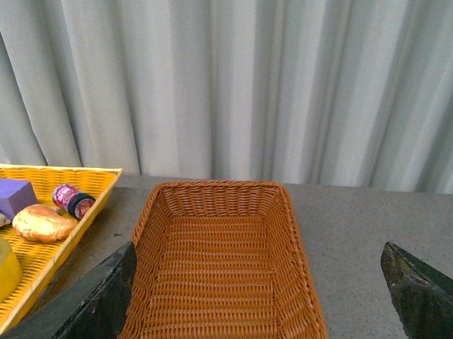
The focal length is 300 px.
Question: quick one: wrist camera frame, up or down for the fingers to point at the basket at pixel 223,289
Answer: The gripper should go down.

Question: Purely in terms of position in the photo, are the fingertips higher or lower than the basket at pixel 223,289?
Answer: In the photo, the fingertips appear higher than the basket at pixel 223,289.

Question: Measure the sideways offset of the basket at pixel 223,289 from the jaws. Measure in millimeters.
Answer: Best guess: 15 millimetres to the left.

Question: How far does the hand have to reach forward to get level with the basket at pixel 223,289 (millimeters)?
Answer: Estimated 207 millimetres.

